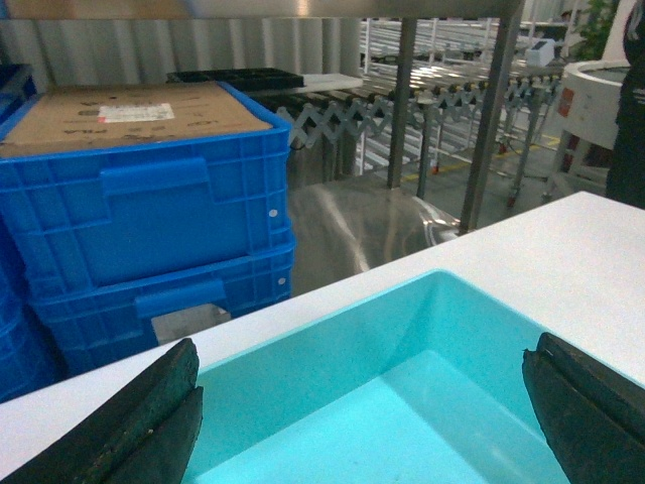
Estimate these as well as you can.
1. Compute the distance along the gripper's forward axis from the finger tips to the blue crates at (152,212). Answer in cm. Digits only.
34.1
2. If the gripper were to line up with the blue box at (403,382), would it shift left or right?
right
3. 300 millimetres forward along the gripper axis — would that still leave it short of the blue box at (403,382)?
No.
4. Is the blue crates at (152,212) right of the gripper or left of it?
left
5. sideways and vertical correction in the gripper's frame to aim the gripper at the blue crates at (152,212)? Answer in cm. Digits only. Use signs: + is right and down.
-20.6, 12.1
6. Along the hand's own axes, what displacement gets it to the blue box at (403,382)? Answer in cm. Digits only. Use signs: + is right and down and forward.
6.4, 24.7, 20.8
